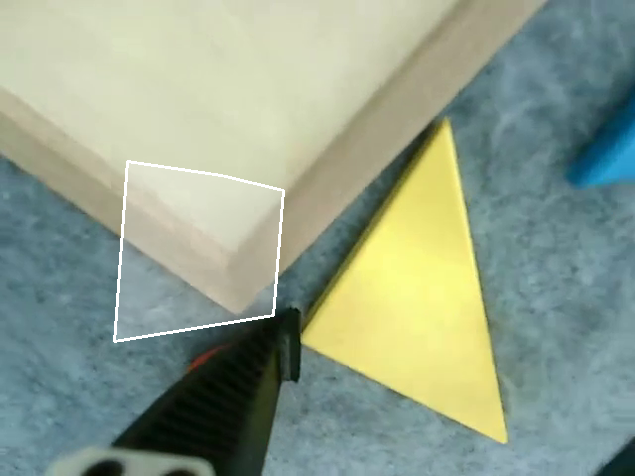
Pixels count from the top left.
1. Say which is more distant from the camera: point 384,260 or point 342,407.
point 342,407
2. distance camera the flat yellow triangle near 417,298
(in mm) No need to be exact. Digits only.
115
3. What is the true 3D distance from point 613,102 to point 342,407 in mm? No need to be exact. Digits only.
111
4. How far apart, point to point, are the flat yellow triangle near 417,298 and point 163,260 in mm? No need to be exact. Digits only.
65
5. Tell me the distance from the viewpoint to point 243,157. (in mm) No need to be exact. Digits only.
102
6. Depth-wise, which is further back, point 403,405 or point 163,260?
point 403,405
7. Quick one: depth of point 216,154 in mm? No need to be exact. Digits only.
102
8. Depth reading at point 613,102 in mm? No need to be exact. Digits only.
93
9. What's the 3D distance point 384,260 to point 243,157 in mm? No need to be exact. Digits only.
42
